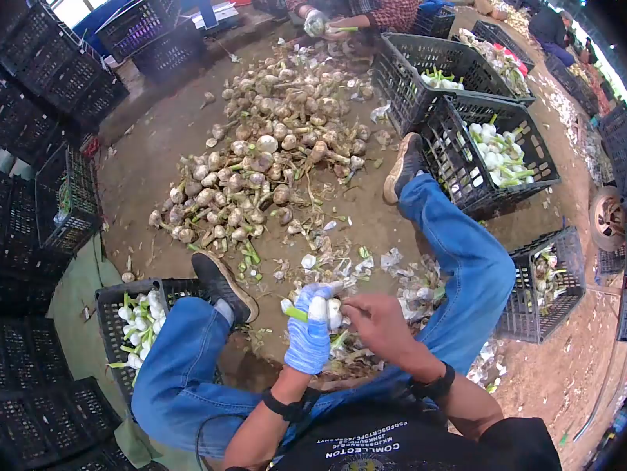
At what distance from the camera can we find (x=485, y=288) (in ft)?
1.259

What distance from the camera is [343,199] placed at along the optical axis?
2.457 feet

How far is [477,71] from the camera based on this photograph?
0.692 meters

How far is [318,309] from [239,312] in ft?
1.269

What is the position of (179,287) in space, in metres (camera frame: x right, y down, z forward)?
(-0.366, 0.140, 0.578)

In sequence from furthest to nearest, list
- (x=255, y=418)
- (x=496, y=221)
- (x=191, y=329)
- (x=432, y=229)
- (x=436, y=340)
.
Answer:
(x=496, y=221)
(x=432, y=229)
(x=191, y=329)
(x=436, y=340)
(x=255, y=418)

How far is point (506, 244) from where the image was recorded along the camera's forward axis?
2.368 ft

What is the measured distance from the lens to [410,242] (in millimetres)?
709

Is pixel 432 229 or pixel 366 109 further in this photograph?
pixel 366 109

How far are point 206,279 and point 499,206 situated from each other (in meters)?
1.101

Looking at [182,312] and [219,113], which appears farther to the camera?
[219,113]

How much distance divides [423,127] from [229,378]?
3.430ft

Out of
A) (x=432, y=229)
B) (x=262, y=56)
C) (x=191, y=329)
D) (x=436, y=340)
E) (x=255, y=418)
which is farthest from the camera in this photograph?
(x=262, y=56)

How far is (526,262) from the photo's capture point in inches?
19.25

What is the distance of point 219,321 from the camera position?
546mm

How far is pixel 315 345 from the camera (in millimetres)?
309

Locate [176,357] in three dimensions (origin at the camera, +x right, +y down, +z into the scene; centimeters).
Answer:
(-25.6, 23.0, 35.7)

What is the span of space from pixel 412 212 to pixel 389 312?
443 millimetres

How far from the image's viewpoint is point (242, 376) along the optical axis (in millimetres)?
652

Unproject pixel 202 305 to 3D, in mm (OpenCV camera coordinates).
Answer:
(-279, 177, 544)

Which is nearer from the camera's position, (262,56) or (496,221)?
(496,221)

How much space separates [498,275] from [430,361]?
0.251 metres

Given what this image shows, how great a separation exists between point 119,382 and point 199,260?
49.1 centimetres
